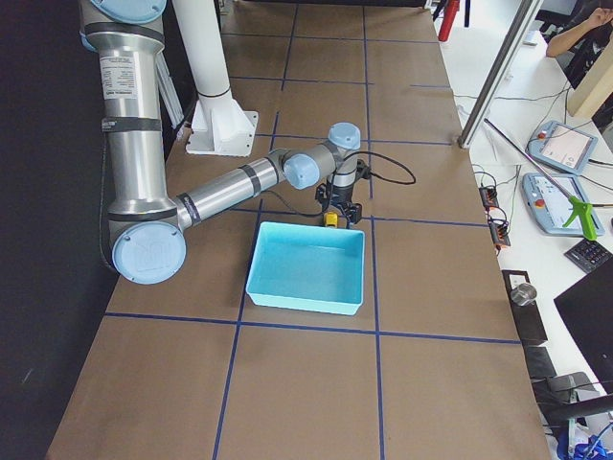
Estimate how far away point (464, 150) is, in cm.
141.8
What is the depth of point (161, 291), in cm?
108.0
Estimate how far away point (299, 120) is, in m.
1.54
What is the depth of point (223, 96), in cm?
129.6
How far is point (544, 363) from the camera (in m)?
1.03
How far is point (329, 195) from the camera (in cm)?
95.7
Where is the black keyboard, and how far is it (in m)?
(588, 254), 1.262 m
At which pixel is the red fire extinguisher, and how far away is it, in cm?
(450, 13), 200.5 cm
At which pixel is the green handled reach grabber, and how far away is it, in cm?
(584, 209), 123.3 cm
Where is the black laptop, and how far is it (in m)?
(586, 307), 0.896 m
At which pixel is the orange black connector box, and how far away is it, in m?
(488, 195), 1.383 m
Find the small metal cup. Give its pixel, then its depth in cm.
(524, 293), 108.9 cm
